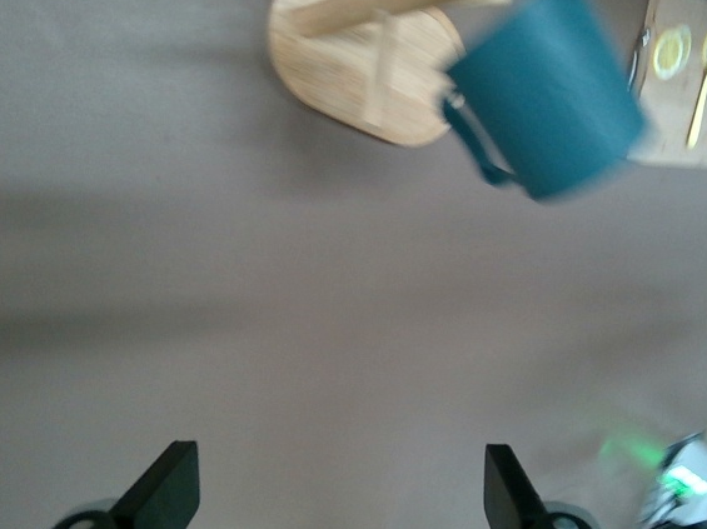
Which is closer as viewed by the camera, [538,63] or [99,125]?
[538,63]

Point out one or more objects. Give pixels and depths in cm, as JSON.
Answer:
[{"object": "rack", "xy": [345, 53], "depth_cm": 43.6}, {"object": "cup", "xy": [546, 90], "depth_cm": 23.3}]

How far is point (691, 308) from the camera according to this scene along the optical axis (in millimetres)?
981

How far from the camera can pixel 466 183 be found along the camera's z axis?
22.15 inches

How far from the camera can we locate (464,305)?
0.620 meters

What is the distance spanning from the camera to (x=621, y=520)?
1104 mm

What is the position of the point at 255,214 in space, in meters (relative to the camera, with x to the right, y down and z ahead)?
(-0.088, -0.045, 0.444)

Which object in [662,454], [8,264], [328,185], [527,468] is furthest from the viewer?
[662,454]

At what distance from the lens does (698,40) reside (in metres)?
0.693

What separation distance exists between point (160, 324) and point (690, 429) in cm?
132.2

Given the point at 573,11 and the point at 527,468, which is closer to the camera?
the point at 573,11

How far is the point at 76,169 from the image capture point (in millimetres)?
365

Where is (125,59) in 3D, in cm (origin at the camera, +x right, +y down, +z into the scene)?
(-16.6, -15.0, 36.1)

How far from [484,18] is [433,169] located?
0.168 metres

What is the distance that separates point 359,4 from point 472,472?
26.17 inches

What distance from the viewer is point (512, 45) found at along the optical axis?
229 millimetres

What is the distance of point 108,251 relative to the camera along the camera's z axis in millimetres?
391

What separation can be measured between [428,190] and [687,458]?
109.6cm
